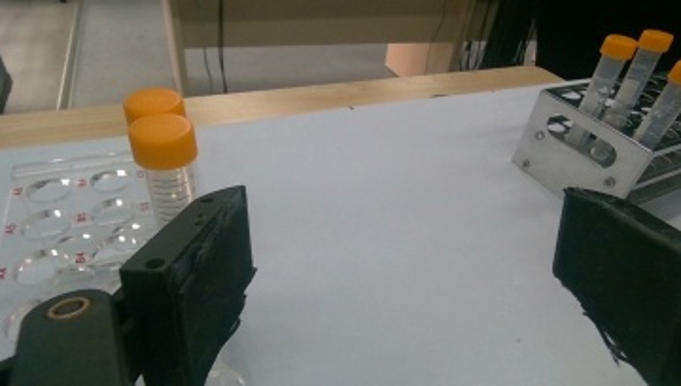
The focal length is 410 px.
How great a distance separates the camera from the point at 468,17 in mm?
1702

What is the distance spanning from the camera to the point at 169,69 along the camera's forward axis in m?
2.113

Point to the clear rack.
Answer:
(44, 216)

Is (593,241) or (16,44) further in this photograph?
(16,44)

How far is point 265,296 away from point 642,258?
0.657 feet

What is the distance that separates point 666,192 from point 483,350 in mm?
247

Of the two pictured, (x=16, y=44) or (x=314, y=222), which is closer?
(x=314, y=222)

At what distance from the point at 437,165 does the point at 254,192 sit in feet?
0.533

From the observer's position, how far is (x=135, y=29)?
2.516 m

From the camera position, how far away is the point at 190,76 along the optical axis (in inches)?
62.82

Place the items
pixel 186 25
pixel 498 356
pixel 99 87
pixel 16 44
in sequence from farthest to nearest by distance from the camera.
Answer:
pixel 16 44, pixel 99 87, pixel 186 25, pixel 498 356

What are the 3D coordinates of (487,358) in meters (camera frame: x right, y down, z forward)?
(0.080, 0.091, 0.218)

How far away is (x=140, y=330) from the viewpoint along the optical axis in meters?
0.065

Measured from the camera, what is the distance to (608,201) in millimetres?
82

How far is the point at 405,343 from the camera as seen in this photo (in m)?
0.222

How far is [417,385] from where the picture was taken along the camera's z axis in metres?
0.203

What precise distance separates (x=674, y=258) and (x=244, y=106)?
1.430ft

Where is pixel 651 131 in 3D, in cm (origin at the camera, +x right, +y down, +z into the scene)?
(21.9, -4.3, 27.8)
